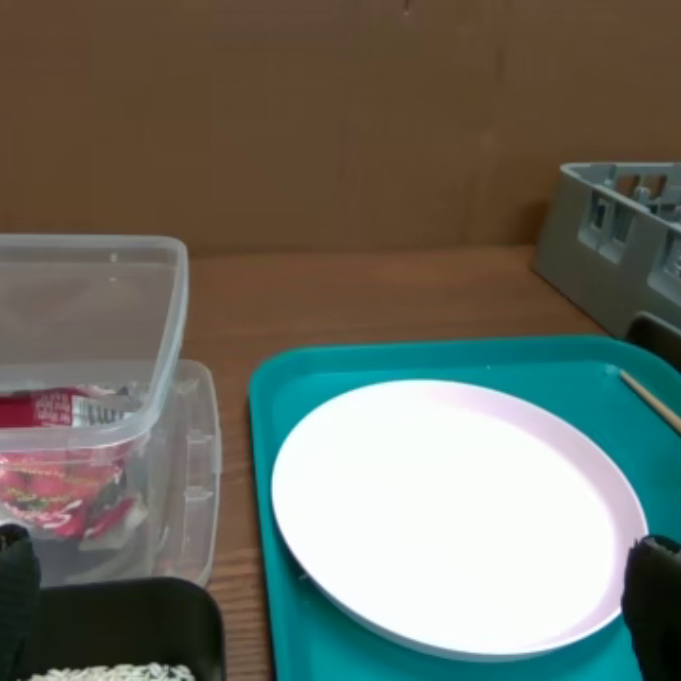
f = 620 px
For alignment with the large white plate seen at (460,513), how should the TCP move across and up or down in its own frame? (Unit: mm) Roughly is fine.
Aligning the claw with the large white plate seen at (460,513) in the tool frame takes 65 millimetres right and 149 millimetres down.

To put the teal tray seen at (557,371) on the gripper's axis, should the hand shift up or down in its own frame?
For pointing at the teal tray seen at (557,371), the required vertical shift in the end effector's frame is down.

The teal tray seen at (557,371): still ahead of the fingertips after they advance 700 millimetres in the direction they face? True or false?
false

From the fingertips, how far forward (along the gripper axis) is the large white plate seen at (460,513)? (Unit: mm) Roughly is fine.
In the pointing direction, the distance still to close between the jaws and the large white plate is 178 millimetres.

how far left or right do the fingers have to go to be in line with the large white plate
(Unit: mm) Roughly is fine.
The TCP must translate sideways to align with the large white plate, by 65 millimetres right.

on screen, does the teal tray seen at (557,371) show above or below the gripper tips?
In the photo, the teal tray seen at (557,371) is above the gripper tips.

